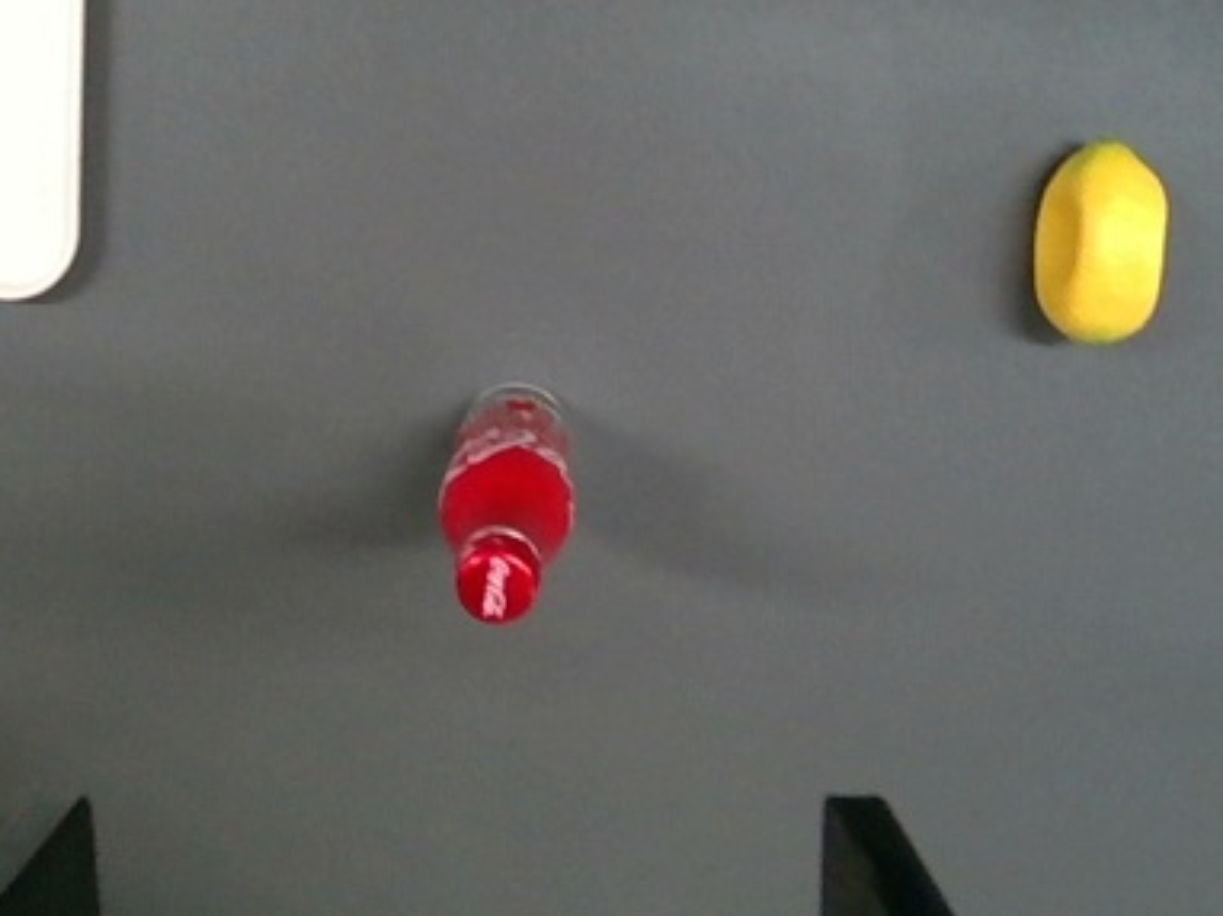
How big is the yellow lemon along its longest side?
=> 8.6 centimeters
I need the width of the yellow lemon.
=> 5.2 centimeters
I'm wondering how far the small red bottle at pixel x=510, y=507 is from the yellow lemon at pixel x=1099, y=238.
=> 27.7 centimeters
